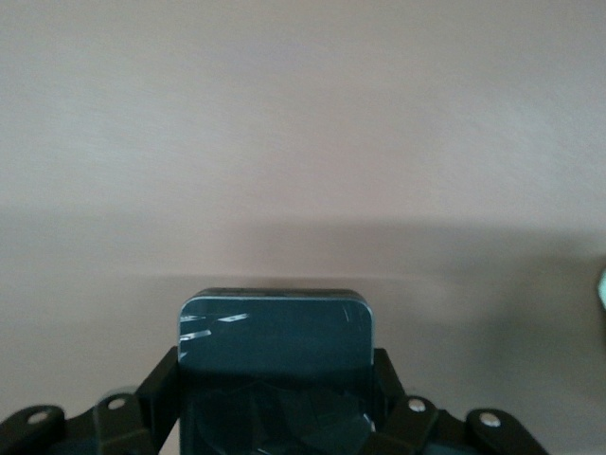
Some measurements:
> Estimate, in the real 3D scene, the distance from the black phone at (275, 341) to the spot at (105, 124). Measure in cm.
14.4
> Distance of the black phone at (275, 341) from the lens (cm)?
13.8
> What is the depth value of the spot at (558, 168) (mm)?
197
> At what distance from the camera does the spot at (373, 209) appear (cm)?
19.8
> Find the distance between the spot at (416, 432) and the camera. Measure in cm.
9.7
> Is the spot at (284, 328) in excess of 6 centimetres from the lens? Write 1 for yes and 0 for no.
1
